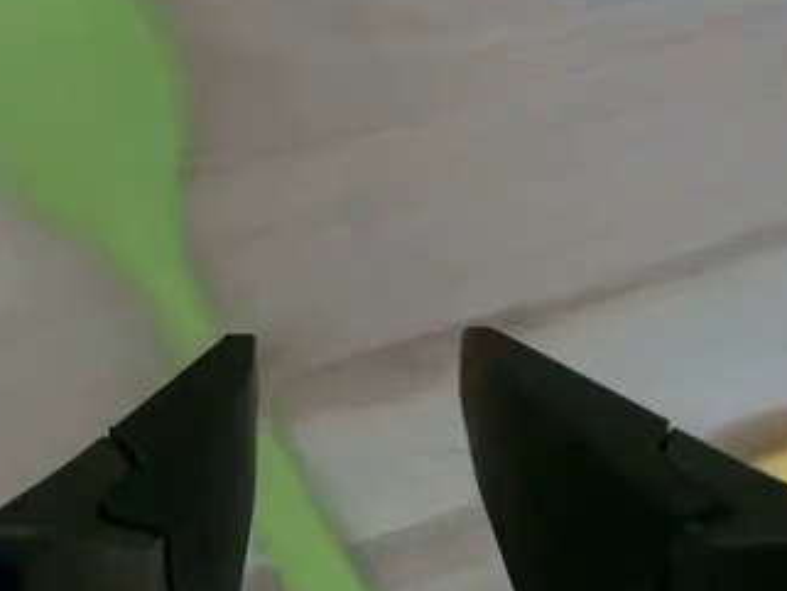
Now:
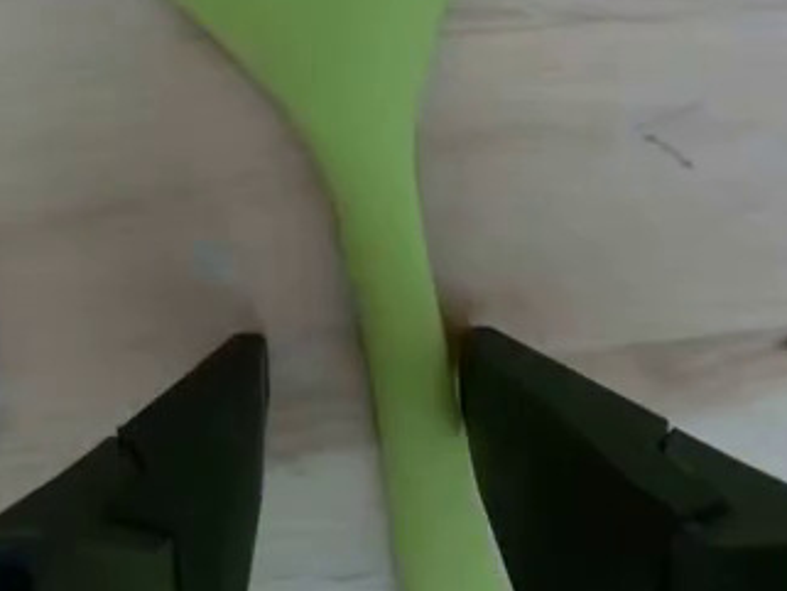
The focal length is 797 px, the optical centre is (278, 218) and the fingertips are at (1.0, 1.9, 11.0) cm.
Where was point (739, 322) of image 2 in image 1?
[449, 320]
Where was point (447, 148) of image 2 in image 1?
[208, 250]
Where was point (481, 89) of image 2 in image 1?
[218, 210]
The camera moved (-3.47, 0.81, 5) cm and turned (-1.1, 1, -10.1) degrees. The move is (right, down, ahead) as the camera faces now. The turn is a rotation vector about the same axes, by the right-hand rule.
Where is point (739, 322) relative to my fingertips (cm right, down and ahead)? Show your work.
In image 1: (449, 320)
Lens distortion: small
Corrected for the turn = (449, 320) rotated by (1.1, -1, 10.1) degrees = (415, 331)
Disparity in x = 415 - 739 = -324 px
Pixels from centre = 415 - 278 = 137 px
Depth = (focal length * move right - pixels from centre * move ahead) / disparity = (797 * (-3.47) - 137 * 5) / (-324) = (-2765.59 - 685) / (-324) = -3450.59 / (-324) = 10.6 cm
Right of the camera = (x - centre x) * depth / focal length = (739 - 278) * 10.6 / 797 = 6.1 cm
Down from the camera = (y - centre y) * depth / focal length = (322 - 218) * 10.6 / 797 = 1.4 cm
Offset = (right, down, depth) - fingertips = (6.1, 1.4, 10.6) - (1.0, 1.9, 11.0) = (5.1, -0.5, -0.4) cm
Between the fingers? no
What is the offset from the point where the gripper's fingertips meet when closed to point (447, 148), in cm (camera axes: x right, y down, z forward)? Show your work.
In image 1: (208, 250)
Lens distortion: small
Corrected for the turn = (208, 250) rotated by (1.1, -1, 10.1) degrees = (191, 221)
Disparity in x = 191 - 447 = -256 px
Pixels from centre = 191 - 278 = -87 px
Depth = (focal length * move right - pixels from centre * move ahead) / disparity = (797 * (-3.47) - (-87) * 5) / (-256) = (-2765.59 - (-435)) / (-256) = -2330.59 / (-256) = 9.1 cm
Right of the camera = (x - centre x) * depth / focal length = (447 - 278) * 9.1 / 797 = 1.9 cm
Down from the camera = (y - centre y) * depth / focal length = (148 - 218) * 9.1 / 797 = -0.8 cm
Offset = (right, down, depth) - fingertips = (1.9, -0.8, 9.1) - (1.0, 1.9, 11.0) = (0.9, -2.7, -1.9) cm
Between the fingers? no
